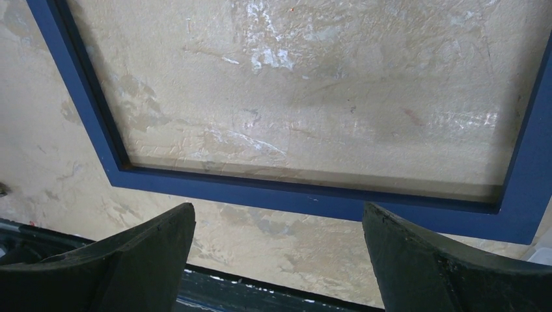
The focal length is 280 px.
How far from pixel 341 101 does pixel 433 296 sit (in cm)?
12.7

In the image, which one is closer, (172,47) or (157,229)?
(157,229)

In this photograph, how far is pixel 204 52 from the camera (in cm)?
19.7

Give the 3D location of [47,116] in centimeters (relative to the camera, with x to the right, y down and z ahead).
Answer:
(-24.4, -4.6, 29.1)

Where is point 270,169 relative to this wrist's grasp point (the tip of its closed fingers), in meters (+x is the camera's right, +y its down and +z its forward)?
(-0.007, -0.018, 0.078)

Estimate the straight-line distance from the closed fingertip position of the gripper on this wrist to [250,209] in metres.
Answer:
0.112

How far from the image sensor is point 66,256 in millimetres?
75

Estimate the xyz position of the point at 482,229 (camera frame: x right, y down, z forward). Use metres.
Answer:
(0.123, 0.043, 0.170)

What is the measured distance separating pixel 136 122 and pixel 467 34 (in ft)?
0.826

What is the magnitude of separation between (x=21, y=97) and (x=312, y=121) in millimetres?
308

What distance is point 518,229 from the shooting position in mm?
162

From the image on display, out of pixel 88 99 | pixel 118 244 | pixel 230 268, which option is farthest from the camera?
pixel 230 268

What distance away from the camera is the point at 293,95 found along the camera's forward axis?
190 mm

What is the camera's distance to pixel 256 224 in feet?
0.860

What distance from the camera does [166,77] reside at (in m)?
0.218

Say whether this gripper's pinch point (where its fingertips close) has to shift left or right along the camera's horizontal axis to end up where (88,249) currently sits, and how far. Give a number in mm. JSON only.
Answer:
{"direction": "left", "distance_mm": 56}

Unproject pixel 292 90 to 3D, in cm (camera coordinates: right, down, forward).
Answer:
(0.8, -4.7, 18.8)

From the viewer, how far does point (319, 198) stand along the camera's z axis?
7.91 inches

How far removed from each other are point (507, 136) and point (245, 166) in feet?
0.579

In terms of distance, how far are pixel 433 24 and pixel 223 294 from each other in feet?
1.128

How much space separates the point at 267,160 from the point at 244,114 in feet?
0.132

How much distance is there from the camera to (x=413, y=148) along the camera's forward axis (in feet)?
0.590

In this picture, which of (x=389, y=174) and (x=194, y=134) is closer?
(x=389, y=174)

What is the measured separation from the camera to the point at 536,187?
14.8 centimetres

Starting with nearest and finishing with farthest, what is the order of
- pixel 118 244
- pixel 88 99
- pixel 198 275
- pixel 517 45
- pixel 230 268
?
pixel 118 244 < pixel 517 45 < pixel 88 99 < pixel 230 268 < pixel 198 275

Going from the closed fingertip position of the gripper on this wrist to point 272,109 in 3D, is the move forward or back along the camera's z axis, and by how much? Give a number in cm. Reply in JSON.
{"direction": "forward", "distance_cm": 5.2}

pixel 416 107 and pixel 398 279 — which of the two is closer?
pixel 398 279
